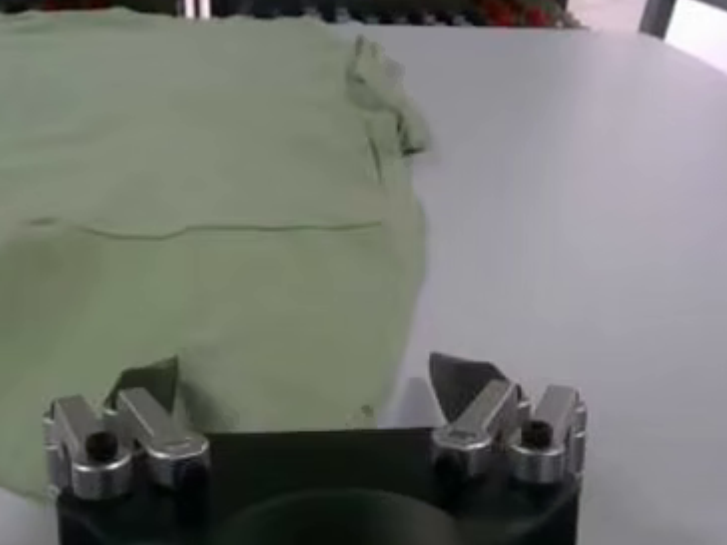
[request] How long would a straight line from point <688, 30> to point <266, 12> be? Give it in inches.
[reply] From point <688, 30> to point <266, 12> it is 52.1 inches.
[request] Depth of point <688, 30> from the viewer? Give it in inches.
[reply] Point <688, 30> sits 79.5 inches from the camera.
[request] Is the distance from the camera to point <450, 254> smaller than the distance from the camera to point <462, 342>?
[reply] No
[request] Can you measure point <450, 254> to point <598, 258>? Give it in inches.
[reply] Measured point to point, point <450, 254> and point <598, 258> are 2.7 inches apart.
[request] Roughly how far is point <462, 342> from point <560, 252> in the actual scene? Give it in inches.
[reply] The 3D distance between point <462, 342> and point <560, 252> comes to 3.4 inches.
[request] Please tell me the depth of point <572, 136> as seen from the camera. Give it in inches.
[reply] The depth at point <572, 136> is 16.5 inches.
